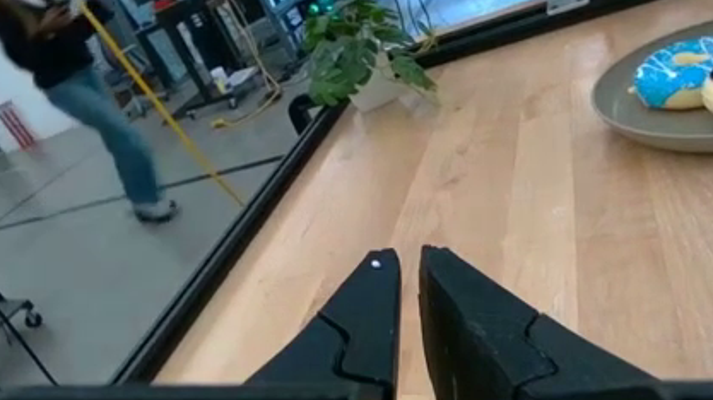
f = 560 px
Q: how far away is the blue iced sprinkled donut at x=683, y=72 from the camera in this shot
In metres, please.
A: 0.399 metres, roughly.
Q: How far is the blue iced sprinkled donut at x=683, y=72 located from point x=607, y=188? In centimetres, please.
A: Roughly 10.8 centimetres in a straight line.
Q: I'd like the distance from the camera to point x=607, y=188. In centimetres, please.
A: Somewhere near 38.4 centimetres.
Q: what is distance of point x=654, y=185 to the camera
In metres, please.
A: Close to 0.368 metres.
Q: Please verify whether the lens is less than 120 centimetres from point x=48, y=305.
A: No
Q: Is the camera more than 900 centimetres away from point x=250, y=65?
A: No
